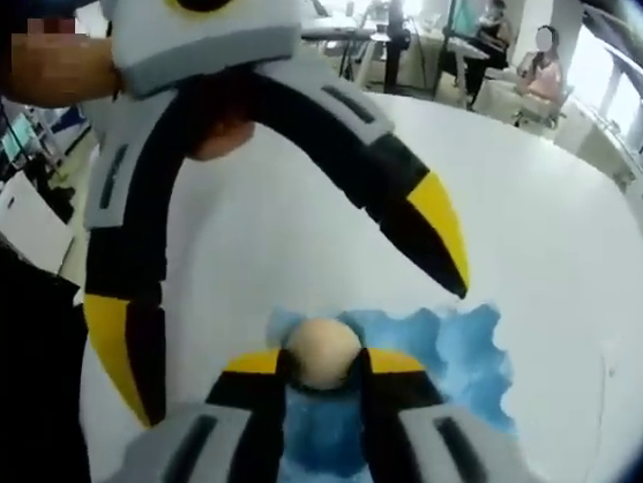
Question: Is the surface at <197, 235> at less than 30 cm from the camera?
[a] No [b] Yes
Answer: b

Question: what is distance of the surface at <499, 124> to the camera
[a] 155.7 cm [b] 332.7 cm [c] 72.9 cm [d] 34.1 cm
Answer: d

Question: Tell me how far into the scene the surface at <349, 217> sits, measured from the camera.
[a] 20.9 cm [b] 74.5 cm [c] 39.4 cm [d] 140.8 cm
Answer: a

